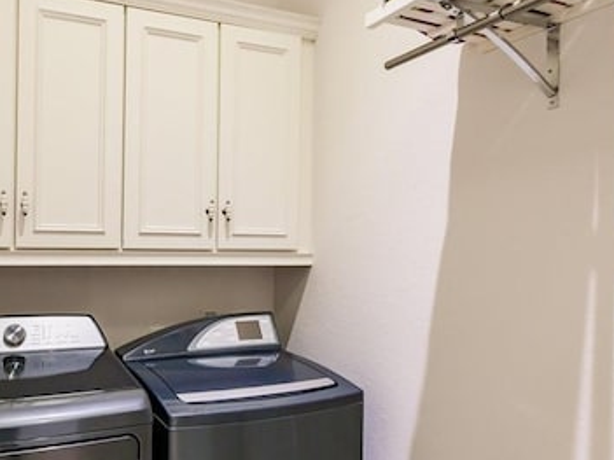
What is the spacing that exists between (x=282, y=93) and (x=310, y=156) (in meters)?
0.25

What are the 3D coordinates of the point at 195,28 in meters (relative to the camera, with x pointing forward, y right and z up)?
(1.66, -0.38, 0.66)

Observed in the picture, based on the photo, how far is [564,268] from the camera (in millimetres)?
1141

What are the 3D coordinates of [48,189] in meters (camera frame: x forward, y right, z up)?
(1.40, -0.77, 0.12)

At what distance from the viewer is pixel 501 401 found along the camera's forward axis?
1.25 m

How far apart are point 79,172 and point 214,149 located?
46 cm

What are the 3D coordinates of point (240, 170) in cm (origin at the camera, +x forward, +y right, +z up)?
(176, -24, 21)

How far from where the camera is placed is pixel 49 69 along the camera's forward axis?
1.41 meters

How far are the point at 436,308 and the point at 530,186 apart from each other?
0.38m

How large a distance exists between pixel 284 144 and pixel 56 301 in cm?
100

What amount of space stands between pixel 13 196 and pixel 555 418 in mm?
1440

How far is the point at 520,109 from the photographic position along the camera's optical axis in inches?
48.4

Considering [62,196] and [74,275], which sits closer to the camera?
[62,196]

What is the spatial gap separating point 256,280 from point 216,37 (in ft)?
3.18

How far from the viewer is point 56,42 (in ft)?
4.66

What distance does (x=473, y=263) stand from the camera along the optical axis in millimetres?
1321

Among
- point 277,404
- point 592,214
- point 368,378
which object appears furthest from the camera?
point 368,378

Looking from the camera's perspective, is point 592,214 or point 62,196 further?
point 62,196

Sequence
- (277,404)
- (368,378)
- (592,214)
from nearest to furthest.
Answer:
(592,214) < (277,404) < (368,378)

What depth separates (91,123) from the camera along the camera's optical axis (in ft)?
4.85

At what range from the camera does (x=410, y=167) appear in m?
1.50

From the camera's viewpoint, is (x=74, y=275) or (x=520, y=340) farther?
(x=74, y=275)

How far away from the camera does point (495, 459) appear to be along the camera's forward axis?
1256 mm
